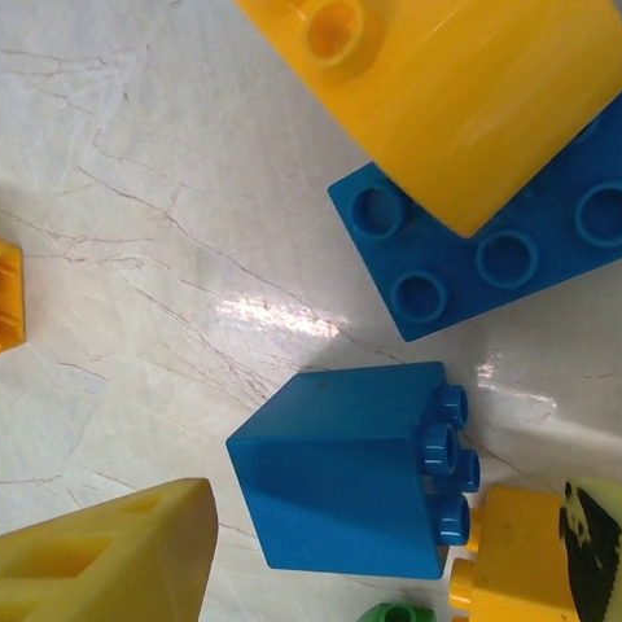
If the robot picked up the blue plate at [579, 195] and carried it over to the yellow brick at [521, 557], would it move up or down in the image?

Down.

Moving the yellow brick at [521, 557] toward the blue cube at [346, 473]: is that a move to the left or to the right in this view?

Left.

To narrow the gripper's gap from the blue plate at [579, 195], is a move to the left or to the right needed?

Right.

Relative to the blue plate at [579, 195], is the blue cube at [346, 473] up or down in the image?

Down.

